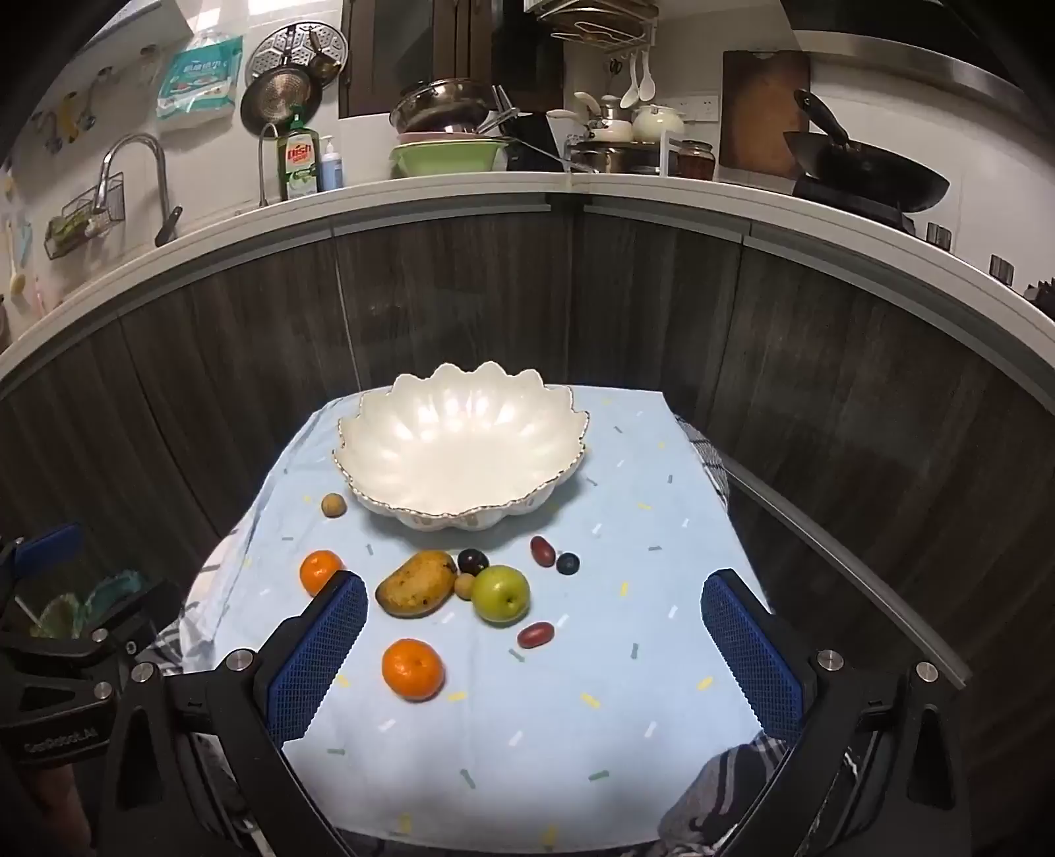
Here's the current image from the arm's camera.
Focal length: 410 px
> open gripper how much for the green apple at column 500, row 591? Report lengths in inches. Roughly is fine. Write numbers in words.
two inches
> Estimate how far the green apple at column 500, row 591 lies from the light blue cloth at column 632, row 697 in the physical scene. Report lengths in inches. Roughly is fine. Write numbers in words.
five inches
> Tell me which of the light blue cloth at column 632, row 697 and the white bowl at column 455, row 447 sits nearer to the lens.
the light blue cloth
